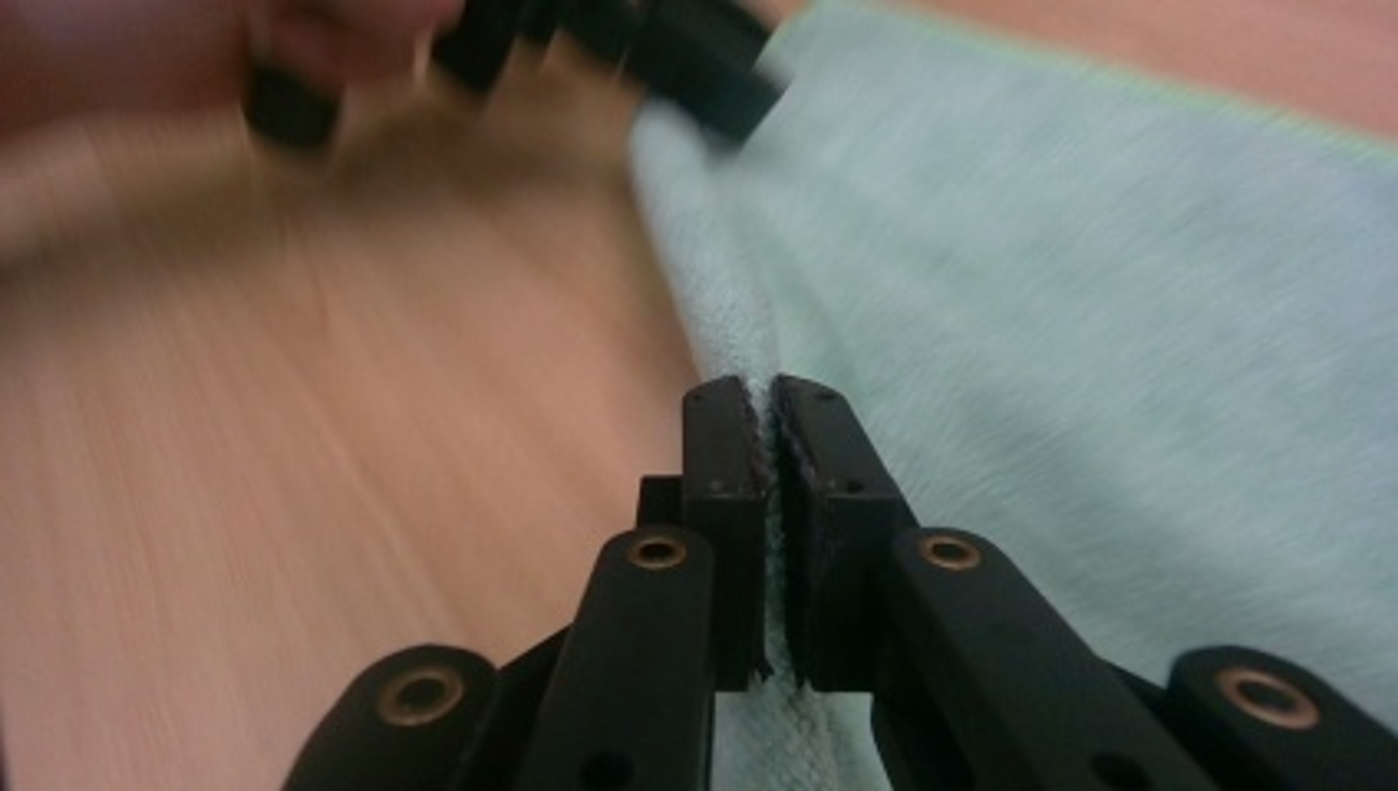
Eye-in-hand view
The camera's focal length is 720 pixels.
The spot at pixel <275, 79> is 3.8 cm above the table.
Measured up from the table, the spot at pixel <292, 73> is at 3.9 cm.
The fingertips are 4.0 cm off the table.
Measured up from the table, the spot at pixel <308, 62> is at 4.1 cm.
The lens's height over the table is 13.8 cm.
